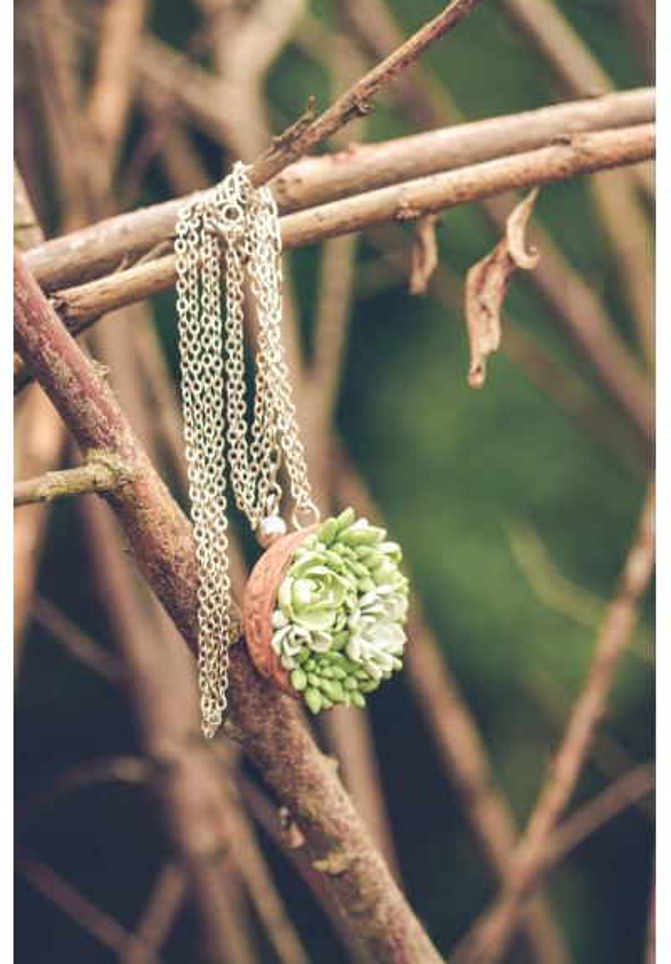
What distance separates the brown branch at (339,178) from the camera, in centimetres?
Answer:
About 24.8 cm.
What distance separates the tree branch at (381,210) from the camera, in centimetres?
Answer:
About 23.3 cm.
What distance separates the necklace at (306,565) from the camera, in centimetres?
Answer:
About 21.5 cm.
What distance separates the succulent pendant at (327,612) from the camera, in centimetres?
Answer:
About 21.6 cm.
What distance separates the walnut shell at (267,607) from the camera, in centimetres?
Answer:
About 21.3 cm.
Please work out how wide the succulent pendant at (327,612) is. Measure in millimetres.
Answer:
25 mm wide.
